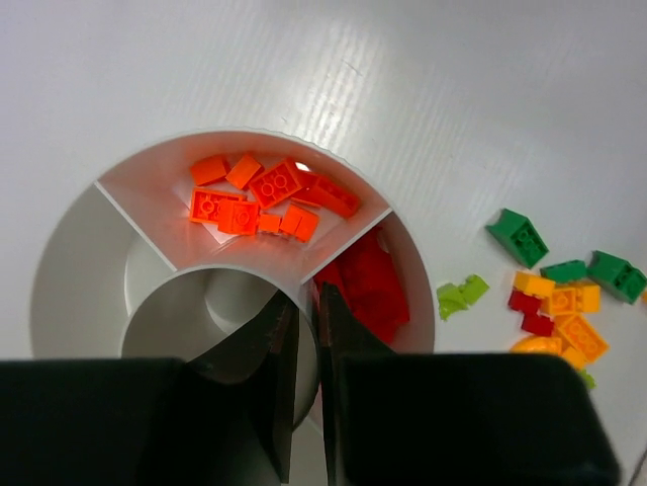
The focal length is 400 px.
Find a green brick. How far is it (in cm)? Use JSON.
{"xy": [571, 270], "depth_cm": 23.3}
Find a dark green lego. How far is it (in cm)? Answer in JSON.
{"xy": [513, 230], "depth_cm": 21.9}
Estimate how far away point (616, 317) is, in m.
0.245
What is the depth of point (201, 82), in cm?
21.9
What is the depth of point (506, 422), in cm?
3.0
